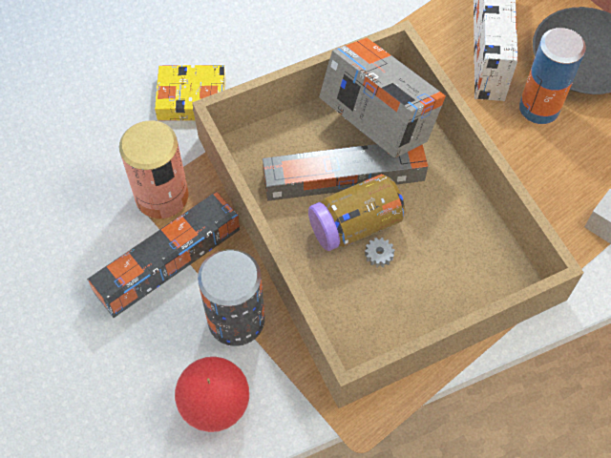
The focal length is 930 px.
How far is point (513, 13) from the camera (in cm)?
118.3
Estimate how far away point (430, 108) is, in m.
1.088
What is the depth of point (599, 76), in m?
1.237
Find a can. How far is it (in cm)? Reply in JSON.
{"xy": [551, 75], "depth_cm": 111.4}
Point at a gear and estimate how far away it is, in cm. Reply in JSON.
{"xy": [376, 257], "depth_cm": 109.6}
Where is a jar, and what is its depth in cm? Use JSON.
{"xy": [357, 212], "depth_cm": 107.0}
